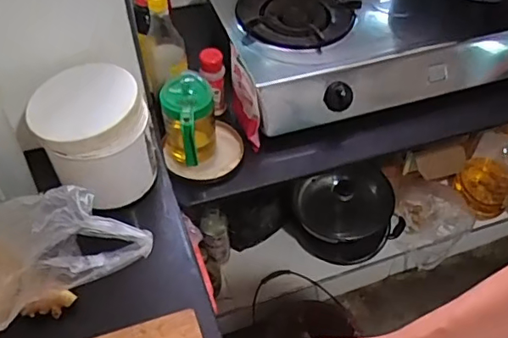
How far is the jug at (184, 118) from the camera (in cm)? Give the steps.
Endpoints: (182, 72), (195, 166)
Physical size ≈ 16.0 cm
Apparent size = sqrt((195 - 182)^2 + (166 - 72)^2) = 95 px
Focal length ≈ 530 px
Depth = focal length * physical size / apparent size = 530 * 16.0 / 95 = 89.3 cm
